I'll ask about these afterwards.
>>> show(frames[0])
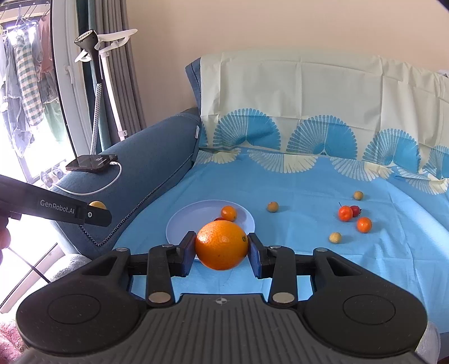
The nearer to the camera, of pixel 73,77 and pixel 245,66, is pixel 245,66.
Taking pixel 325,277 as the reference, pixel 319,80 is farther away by 53.8 cm.
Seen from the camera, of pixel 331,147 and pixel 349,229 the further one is pixel 331,147.
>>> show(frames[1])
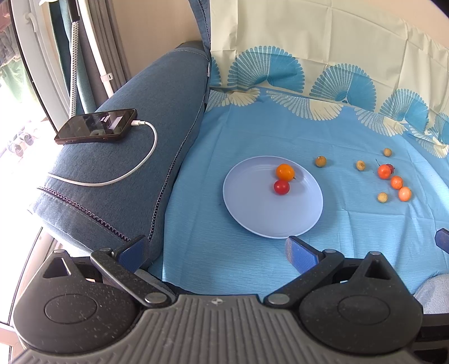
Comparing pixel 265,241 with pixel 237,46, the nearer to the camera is pixel 265,241.
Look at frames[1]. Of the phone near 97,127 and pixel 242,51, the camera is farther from pixel 242,51.
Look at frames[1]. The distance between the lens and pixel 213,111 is 59.4 cm.
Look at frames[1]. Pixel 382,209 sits 35.9 cm from the camera.
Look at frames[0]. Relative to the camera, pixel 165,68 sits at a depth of 93.0 cm.
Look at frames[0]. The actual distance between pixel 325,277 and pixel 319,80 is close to 73.5 cm.
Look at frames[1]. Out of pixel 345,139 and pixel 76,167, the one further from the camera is pixel 345,139.
